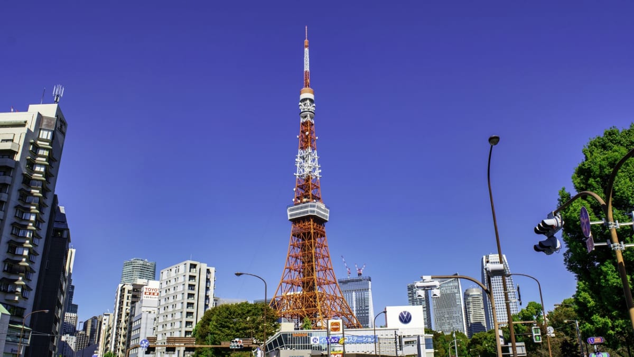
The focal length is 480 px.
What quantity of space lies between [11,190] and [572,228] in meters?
64.2

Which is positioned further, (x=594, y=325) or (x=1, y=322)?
(x=1, y=322)

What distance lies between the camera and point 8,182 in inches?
2413

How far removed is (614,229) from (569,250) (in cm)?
1799

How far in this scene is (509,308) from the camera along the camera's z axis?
60.4 ft

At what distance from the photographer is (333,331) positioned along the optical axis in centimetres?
5281

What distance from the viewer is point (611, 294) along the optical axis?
24.8m

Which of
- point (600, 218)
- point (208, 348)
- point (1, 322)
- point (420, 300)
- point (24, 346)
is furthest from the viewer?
point (208, 348)

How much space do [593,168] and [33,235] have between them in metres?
65.7

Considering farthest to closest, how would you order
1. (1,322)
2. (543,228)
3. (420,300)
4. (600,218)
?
(1,322) → (600,218) → (420,300) → (543,228)

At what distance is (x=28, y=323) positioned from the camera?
219ft

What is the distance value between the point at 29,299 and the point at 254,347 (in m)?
30.9

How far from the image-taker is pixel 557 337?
6078 centimetres

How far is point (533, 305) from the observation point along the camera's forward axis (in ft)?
222

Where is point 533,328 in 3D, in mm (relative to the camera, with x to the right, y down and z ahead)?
(12922, 8908, 28547)

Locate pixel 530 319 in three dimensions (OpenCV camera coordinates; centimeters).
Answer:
(2927, 1925, 6562)

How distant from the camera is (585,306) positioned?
27.3m

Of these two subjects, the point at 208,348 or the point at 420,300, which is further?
the point at 208,348

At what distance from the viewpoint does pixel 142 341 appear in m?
51.5

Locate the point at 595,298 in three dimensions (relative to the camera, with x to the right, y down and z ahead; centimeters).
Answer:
(1536, 658, 2641)

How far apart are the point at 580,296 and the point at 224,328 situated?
54626 mm

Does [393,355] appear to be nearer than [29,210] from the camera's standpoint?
No

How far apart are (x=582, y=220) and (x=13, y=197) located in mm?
67802
